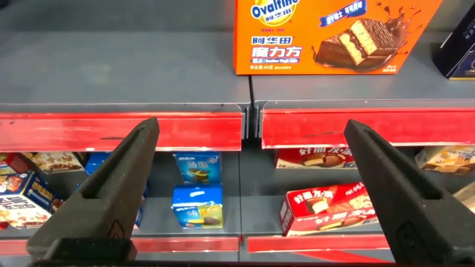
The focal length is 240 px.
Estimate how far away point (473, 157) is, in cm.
49.5
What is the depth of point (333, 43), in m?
0.23
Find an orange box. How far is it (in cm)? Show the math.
Position in the image: (326, 37)
Opposite edges: (234, 37), (419, 37)
Size in the image = 419 − 234 = 185 px
Actual size ≈ 17.9 cm
Depth = focal length × actual size / size in the image = 240 × 17.9 / 185 = 23.2 cm
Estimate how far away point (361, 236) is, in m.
0.52
